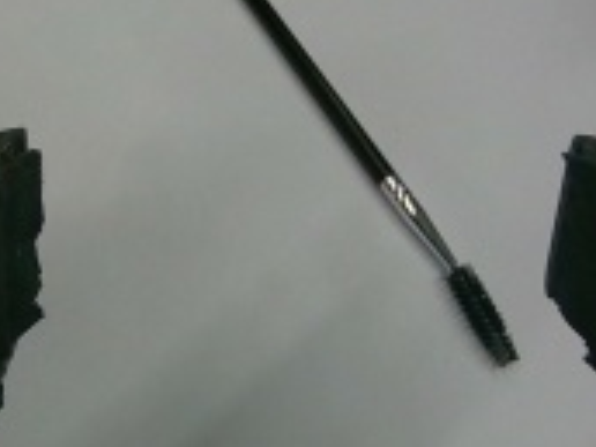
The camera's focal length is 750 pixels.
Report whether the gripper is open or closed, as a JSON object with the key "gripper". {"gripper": "open"}
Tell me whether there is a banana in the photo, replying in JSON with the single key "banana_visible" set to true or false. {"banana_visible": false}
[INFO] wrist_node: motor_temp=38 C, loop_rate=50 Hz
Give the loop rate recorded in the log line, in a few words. 50 Hz
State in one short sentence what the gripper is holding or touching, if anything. The gripper isn't holding or touching anything.
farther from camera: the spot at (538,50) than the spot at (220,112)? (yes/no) Yes.
